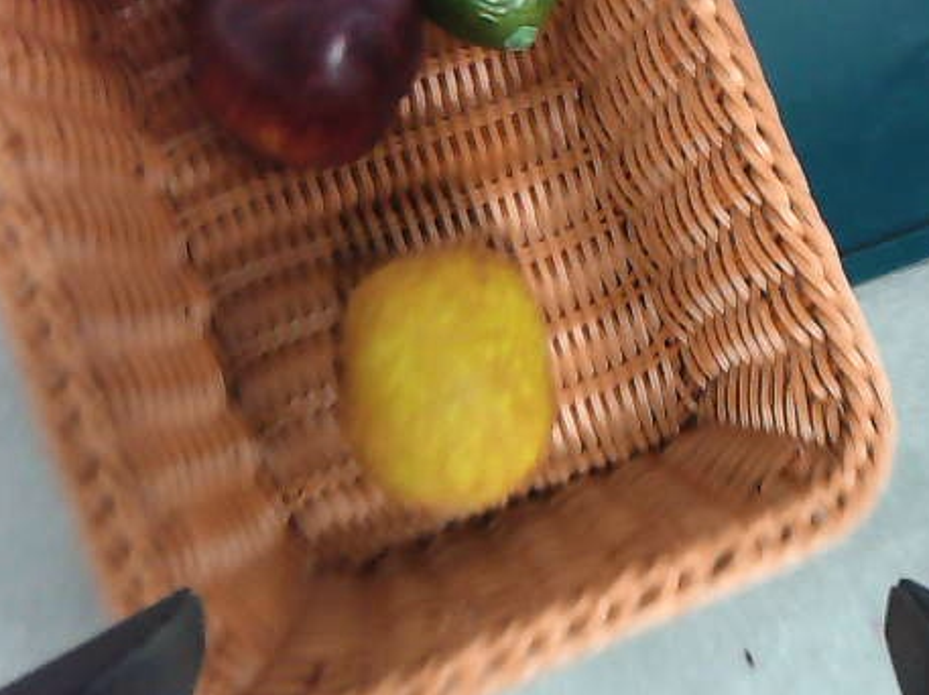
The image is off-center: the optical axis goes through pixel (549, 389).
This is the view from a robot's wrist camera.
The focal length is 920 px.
**Question:** Give me the position of the red apple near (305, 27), taking the gripper's closed fingertip point as the reference, in centimeters along the camera axes (x right, y down, z forward).
**Answer:** (-6.1, -11.9, 10.6)

